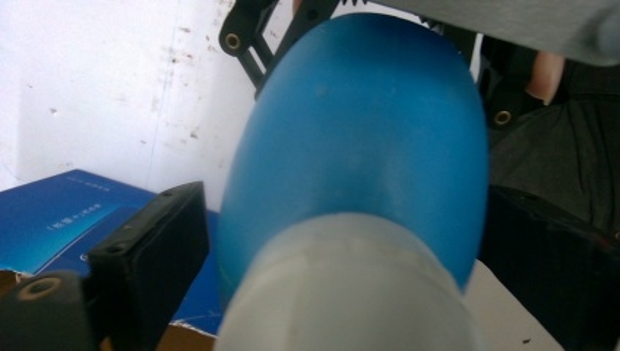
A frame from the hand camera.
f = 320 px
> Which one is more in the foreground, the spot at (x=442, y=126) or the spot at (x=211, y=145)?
the spot at (x=442, y=126)
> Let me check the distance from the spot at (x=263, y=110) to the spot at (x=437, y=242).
5.1 cm
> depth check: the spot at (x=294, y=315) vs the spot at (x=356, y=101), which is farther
the spot at (x=356, y=101)
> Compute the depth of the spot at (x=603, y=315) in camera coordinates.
6.3 cm
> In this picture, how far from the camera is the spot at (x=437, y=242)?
6.7 cm
